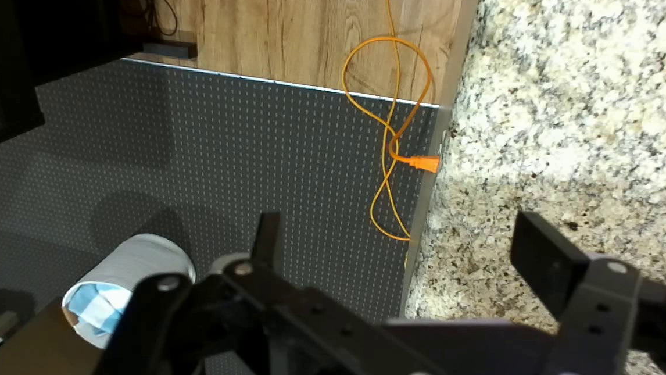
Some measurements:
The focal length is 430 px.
Q: From this vantage point, how far off is the bin at [137, 262]?
A: About 62.8 in.
Q: Range to the point at [497, 345]?
A: Roughly 3.6 in from the viewpoint.
Q: So how far is the point at [247, 293] from the point at [497, 345]?
A: The distance is about 2.3 in.
Q: Does the camera see the point at [208, 174] from a shorter distance than the point at [458, 60]? Write 1 for yes and 0 for no.
A: 0
Q: Which of the two, the point at [276, 284] or the point at [590, 365], is further from the camera?
A: The point at [276, 284], it's more distant.
Q: Need the closer of the point at [247, 293] and the point at [575, 374] to the camera.
A: The point at [575, 374] is the nearer one.
